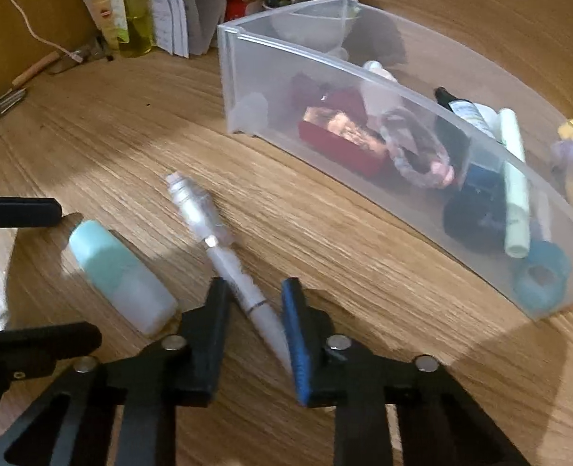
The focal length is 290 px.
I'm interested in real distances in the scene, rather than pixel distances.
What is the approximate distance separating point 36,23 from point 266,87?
0.388 meters

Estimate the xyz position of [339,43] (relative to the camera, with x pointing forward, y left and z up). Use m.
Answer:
(0.238, -0.058, 0.183)

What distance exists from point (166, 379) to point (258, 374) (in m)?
0.056

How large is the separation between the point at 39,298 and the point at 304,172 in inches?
6.82

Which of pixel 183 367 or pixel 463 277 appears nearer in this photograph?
pixel 183 367

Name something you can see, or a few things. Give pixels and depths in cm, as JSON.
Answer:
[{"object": "white pen", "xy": [231, 265], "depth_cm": 13.1}]

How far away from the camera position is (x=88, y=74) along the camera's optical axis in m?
0.243

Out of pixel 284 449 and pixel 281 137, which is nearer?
pixel 284 449

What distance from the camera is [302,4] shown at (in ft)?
0.543

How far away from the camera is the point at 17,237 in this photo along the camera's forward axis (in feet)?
0.420

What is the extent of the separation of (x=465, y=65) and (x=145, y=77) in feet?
0.988

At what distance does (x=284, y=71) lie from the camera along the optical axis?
0.131 m

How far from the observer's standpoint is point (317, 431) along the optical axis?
0.100m

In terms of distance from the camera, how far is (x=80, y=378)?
2.18 inches

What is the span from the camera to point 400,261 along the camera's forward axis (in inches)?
5.84

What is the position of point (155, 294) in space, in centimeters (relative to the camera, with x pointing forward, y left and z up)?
(11.3, 5.5, -2.7)

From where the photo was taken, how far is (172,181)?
0.152 metres
